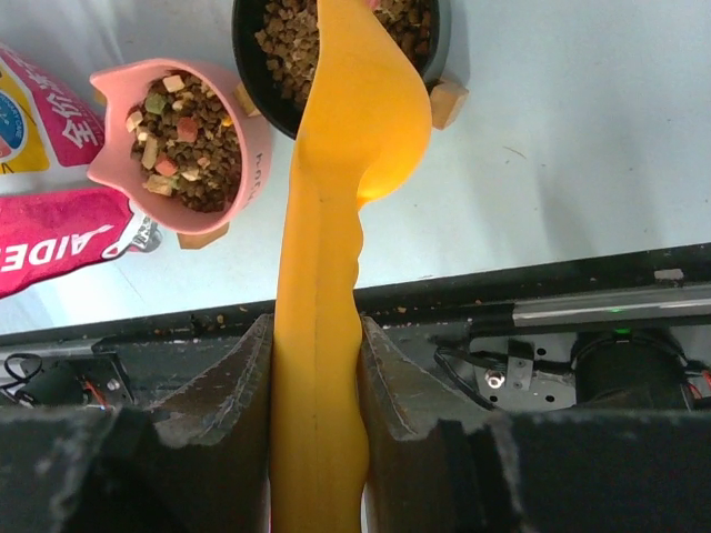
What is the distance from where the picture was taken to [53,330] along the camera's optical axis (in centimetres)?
58.4

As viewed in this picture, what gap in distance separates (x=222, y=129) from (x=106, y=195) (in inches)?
4.45

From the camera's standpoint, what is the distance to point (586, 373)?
31.3 centimetres

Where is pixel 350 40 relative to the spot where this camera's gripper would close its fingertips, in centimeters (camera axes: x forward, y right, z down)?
(0.6, 1.0, -9.1)

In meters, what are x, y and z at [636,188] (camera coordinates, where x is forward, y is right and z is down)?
(0.296, 0.166, -0.047)

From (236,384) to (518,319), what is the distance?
302mm

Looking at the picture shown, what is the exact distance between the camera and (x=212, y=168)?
35.6cm

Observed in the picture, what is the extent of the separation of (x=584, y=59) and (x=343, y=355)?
0.824 feet

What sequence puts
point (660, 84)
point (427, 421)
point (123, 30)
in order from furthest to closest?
point (123, 30), point (660, 84), point (427, 421)

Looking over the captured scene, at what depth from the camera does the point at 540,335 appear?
349mm

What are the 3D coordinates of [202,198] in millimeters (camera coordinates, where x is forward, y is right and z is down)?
(371, -122, -54)

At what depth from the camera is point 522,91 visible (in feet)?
0.97

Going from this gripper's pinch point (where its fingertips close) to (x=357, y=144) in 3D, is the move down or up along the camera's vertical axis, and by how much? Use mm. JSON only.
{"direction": "up", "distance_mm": 56}

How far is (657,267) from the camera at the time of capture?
12.49 inches

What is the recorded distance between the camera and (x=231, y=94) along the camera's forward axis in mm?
311

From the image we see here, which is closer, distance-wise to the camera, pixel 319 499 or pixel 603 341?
pixel 319 499

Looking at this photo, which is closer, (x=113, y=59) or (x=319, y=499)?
(x=319, y=499)

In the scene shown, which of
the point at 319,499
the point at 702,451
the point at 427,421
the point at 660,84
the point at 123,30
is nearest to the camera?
the point at 702,451

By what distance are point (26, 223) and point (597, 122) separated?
38.0 centimetres

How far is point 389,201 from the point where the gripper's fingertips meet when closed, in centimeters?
21.8

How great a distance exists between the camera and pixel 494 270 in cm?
35.1

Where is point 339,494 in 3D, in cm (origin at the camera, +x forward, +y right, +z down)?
(10.1, -0.4, 4.8)

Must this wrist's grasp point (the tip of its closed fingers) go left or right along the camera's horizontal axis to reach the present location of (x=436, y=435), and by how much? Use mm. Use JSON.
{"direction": "right", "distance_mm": 20}

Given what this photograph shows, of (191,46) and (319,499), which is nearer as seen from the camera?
(319,499)

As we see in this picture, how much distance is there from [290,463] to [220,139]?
28.7cm

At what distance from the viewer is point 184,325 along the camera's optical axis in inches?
19.47

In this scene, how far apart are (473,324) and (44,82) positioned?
0.38 meters
